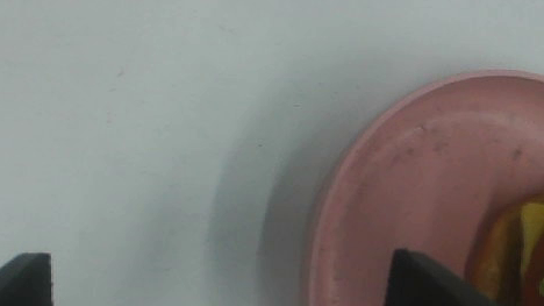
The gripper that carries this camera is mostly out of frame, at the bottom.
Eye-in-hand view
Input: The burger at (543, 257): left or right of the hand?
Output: right
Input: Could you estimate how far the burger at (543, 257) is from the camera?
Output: 23.3 cm
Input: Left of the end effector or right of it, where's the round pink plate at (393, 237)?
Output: right
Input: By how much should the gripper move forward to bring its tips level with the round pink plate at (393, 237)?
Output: 13.6 cm
